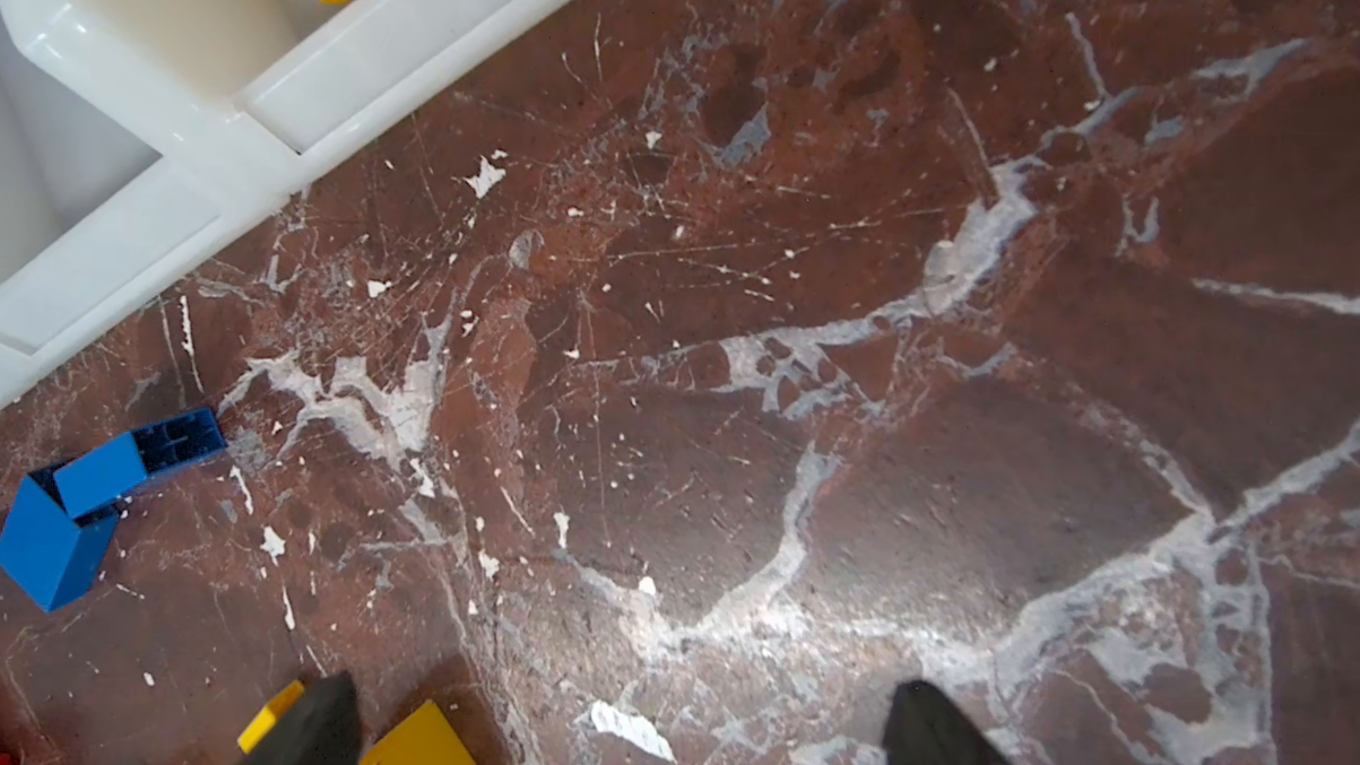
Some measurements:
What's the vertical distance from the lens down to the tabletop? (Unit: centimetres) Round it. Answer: About 20 cm.
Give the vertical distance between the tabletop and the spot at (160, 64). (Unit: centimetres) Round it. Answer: About 6 cm.
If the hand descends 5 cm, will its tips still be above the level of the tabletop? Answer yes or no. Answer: Yes.
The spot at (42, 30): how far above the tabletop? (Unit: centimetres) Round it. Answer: About 8 cm.
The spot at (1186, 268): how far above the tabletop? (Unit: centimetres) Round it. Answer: About 0 cm.
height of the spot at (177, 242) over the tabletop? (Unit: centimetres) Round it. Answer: About 3 cm.
